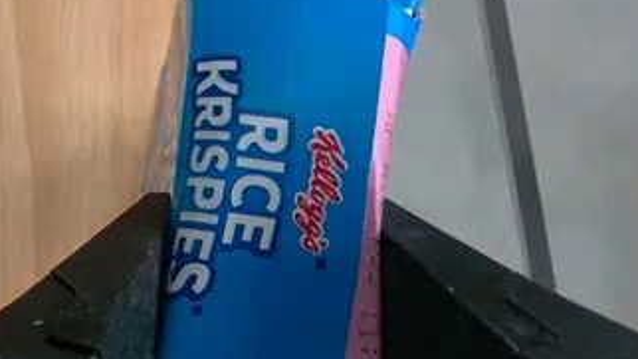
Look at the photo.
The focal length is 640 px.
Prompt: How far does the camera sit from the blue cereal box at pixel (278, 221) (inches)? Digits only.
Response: 3.6

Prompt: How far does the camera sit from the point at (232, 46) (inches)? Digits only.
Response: 3.6

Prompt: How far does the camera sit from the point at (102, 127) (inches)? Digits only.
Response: 8.3

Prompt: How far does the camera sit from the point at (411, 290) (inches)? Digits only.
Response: 3.5

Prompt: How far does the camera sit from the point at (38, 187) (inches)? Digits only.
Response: 7.8

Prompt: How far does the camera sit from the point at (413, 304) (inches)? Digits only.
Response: 3.4

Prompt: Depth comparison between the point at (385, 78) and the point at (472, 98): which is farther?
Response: point at (472, 98)

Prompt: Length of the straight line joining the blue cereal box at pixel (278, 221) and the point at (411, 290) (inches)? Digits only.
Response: 0.8

